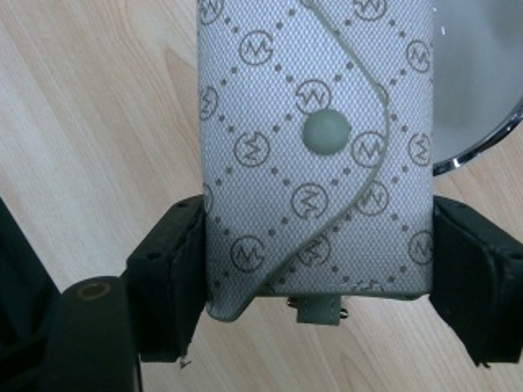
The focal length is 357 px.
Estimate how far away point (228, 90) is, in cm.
8.2
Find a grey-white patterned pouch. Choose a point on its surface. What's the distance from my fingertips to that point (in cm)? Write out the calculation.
Where the fingertips would meet: at (315, 216), depth ≈ 11.2 cm
Grey-white patterned pouch: at (317, 139), depth ≈ 8.1 cm
Ahead = object depth - fingertip depth = 8.1 - 11.2 = -3.1 cm
Right of the fingertips ≈ -0.2 cm
Down from the fingertips ≈ -1.9 cm
Total distance = √(ahead² + right² + down²) = √((-3.1)² + (-0.2)² + (-1.9)²) = 3.6 cm
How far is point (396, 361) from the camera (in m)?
0.236
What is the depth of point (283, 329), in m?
0.228
